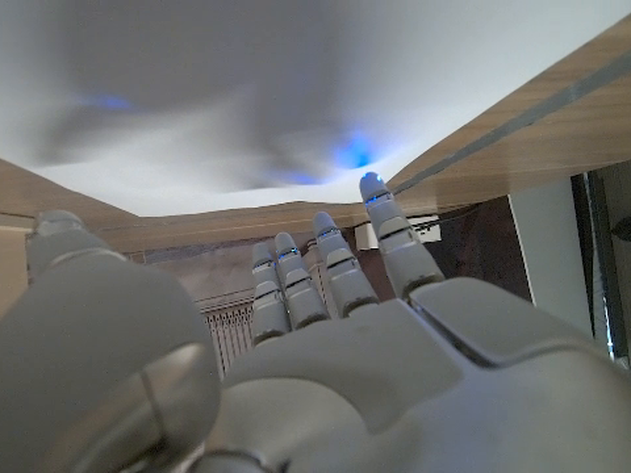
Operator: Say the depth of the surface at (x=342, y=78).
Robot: 10.4 cm
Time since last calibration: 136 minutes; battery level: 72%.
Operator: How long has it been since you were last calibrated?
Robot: 136 minutes
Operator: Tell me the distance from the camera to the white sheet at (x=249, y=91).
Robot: 10.0 cm
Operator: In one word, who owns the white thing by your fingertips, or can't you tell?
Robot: Unknown
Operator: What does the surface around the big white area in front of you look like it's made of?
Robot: It looks like light brown wood.
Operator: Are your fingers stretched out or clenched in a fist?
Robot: My fingers are stretched out.
